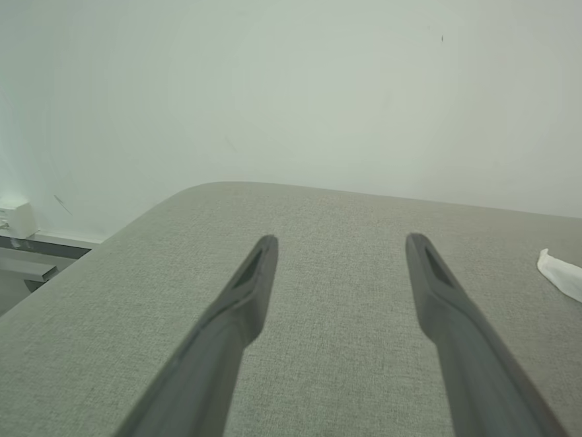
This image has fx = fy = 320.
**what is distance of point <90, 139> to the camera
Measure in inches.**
30.2

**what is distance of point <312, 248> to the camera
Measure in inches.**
13.5

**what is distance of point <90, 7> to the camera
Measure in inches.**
25.9

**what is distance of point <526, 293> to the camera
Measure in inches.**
10.5

